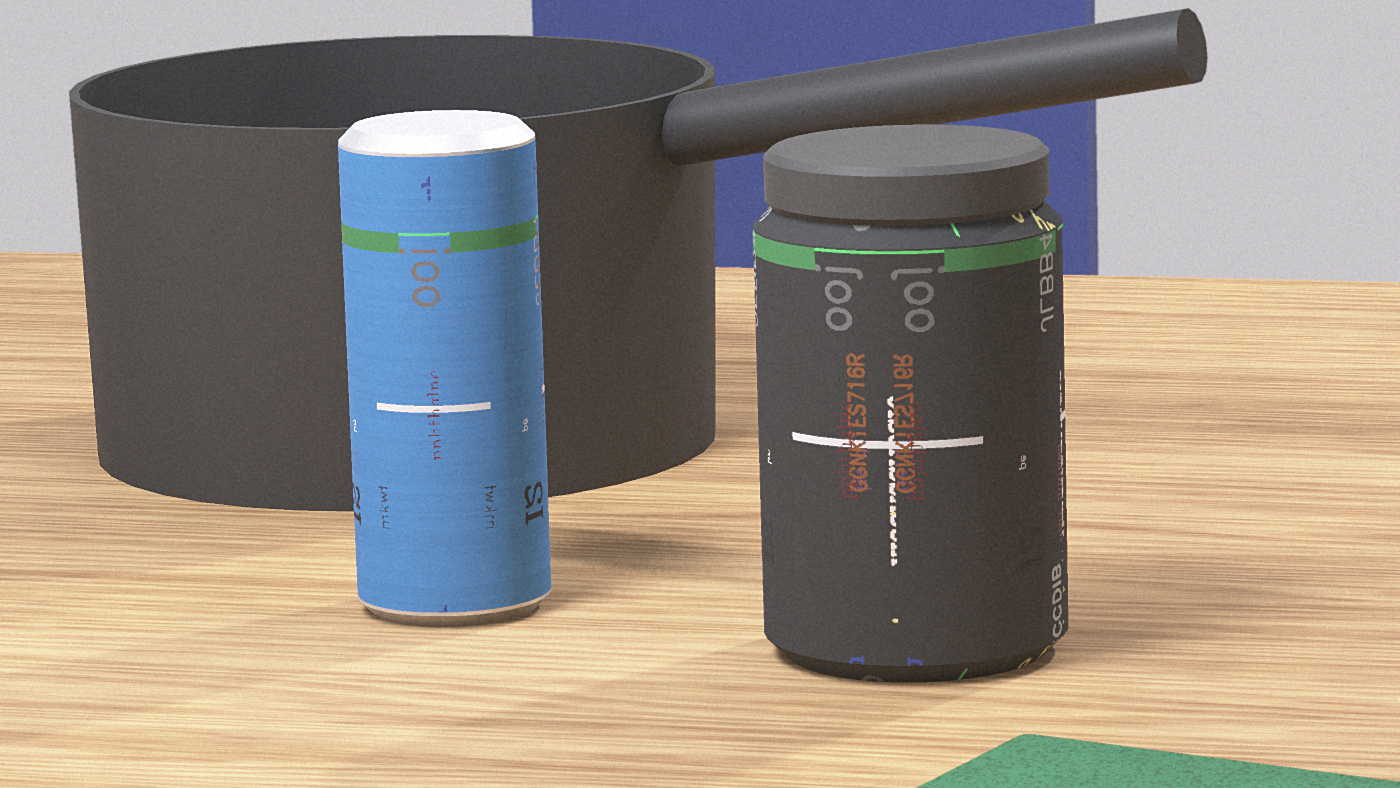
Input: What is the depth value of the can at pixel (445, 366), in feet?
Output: The distance from the camera to the can at pixel (445, 366) is 4.6 feet.
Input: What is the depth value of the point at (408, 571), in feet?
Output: The distance from the camera to the point at (408, 571) is 4.7 feet.
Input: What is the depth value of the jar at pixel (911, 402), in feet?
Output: The distance from the camera to the jar at pixel (911, 402) is 4.4 feet.
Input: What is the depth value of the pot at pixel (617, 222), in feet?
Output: The distance from the camera to the pot at pixel (617, 222) is 5.2 feet.
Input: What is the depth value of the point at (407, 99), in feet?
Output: The distance from the camera to the point at (407, 99) is 5.7 feet.
